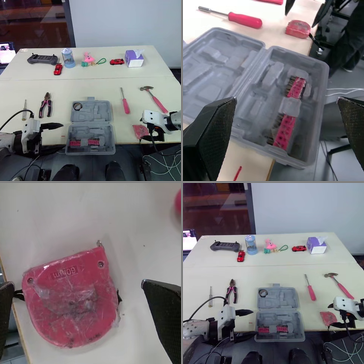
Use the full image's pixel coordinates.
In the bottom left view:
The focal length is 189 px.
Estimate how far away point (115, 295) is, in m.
0.118
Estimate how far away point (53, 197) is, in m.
0.133
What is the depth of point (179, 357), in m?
0.072
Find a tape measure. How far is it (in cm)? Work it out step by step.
Pixel: (72, 297)
Edges: (58, 259), (88, 343)
Span in pixels = sqrt((88 - 58)**2 + (343 - 259)**2) = 89 px
Physical span ~ 5.5 cm
Distance from the camera = focal length * physical span / span in pixels = 189 * 5.5 / 89 = 11.7 cm
